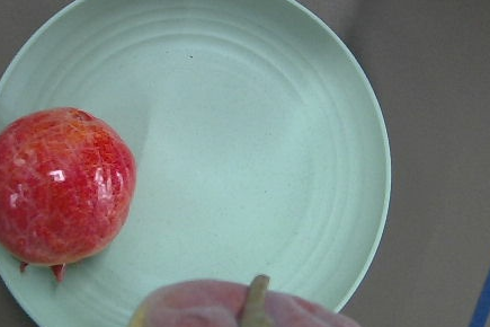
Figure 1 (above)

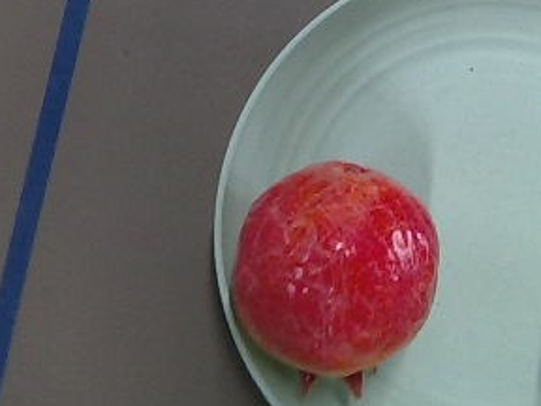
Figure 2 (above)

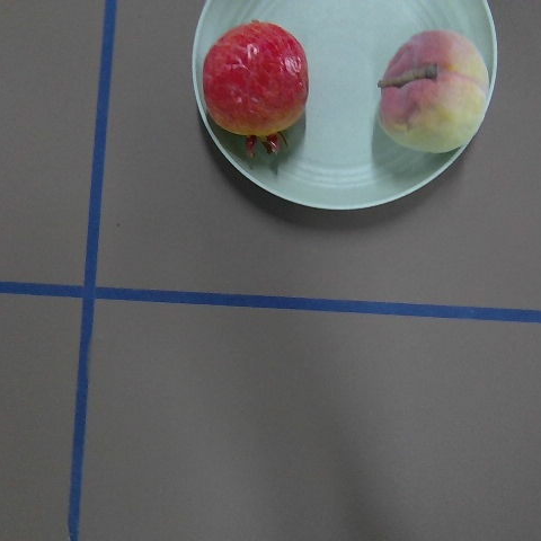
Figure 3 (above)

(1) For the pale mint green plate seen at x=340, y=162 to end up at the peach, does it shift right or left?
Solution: Right.
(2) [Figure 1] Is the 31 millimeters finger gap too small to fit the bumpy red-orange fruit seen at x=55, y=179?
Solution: Yes.
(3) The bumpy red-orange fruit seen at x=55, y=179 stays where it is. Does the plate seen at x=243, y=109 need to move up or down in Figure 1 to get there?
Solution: Down.
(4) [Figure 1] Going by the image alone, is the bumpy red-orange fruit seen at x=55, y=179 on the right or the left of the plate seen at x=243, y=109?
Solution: Left.
